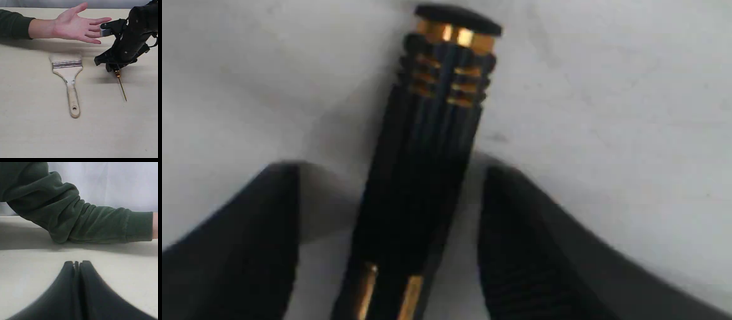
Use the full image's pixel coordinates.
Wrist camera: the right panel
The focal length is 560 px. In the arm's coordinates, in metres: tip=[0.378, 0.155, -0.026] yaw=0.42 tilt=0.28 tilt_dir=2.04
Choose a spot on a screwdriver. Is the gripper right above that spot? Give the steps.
Screwdriver: pixel (436, 124)
Spot straight below the gripper: (390, 207)
Gap right in the image ≈ 0.008 m
Gap up in the image ≈ 0.020 m
Image right, in the arm's axes = (cos(yaw), sin(yaw)) = (cos(0.42), sin(0.42)) = (0.913, 0.408)
Image up, in the arm's axes = (-sin(yaw), cos(yaw)) = (-0.408, 0.913)
Move = gap right × image right + gap up × image up = 0.008 × (0.913, 0.408) + 0.020 × (-0.408, 0.913) = (-0.001, 0.022) m
Target = tip + move = (0.378, 0.155) + (-0.001, 0.022) = (0.377, 0.177) m
Distance to move = √((-0.001)² + 0.022²) = 0.022 m
Lined up (within 0.02 m)? 0.022 ≥ 0.02, so no
